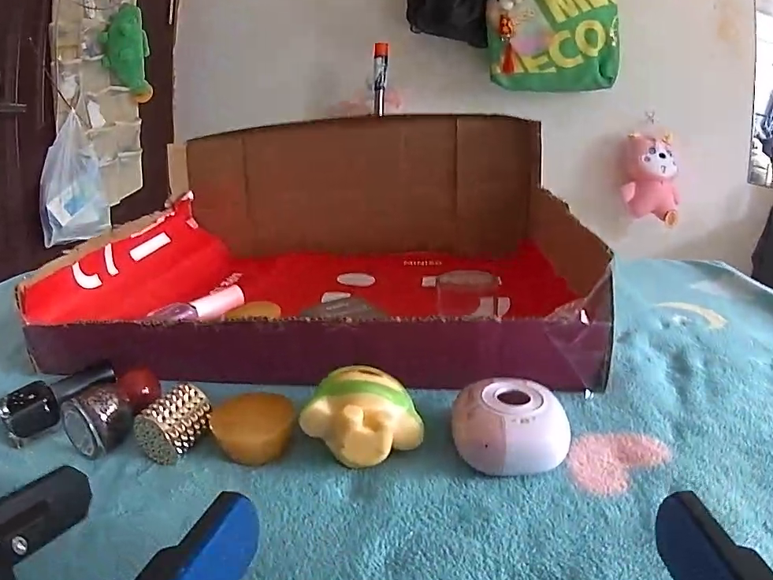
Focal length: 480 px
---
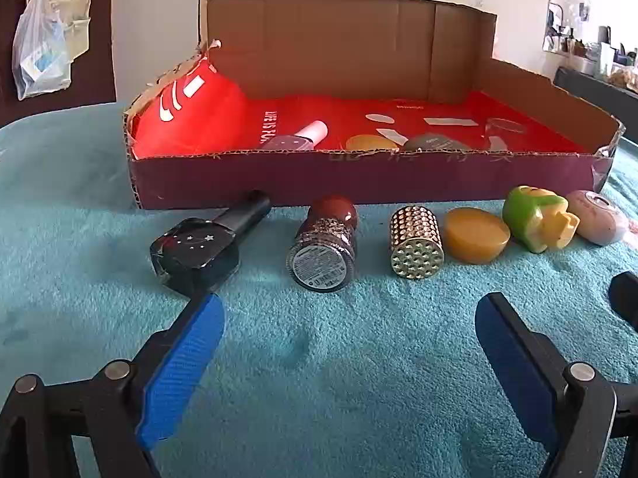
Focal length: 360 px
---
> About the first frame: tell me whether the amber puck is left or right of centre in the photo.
left
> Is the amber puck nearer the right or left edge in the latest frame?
right
